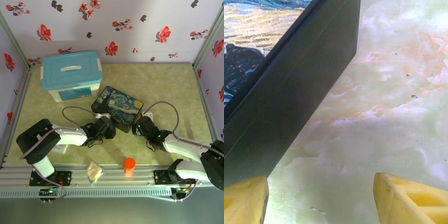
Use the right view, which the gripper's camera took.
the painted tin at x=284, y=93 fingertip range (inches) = 2
